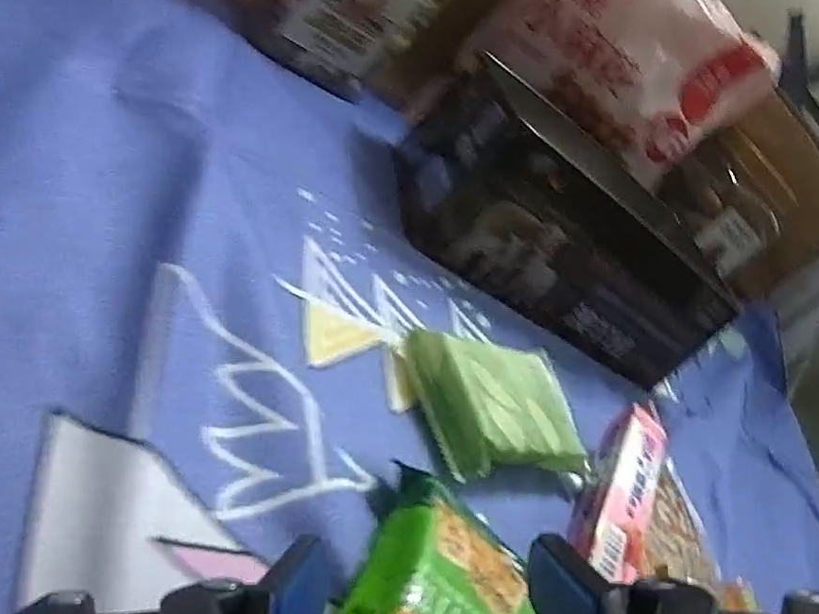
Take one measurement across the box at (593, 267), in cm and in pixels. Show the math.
Actual span ≈ 22.0 cm
Endpoints: (420, 122), (694, 352)
Span in pixels = √((694 - 420)² + (352 - 122)²) = 358 px
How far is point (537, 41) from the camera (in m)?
0.468
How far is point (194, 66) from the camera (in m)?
0.309
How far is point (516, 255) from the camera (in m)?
0.365
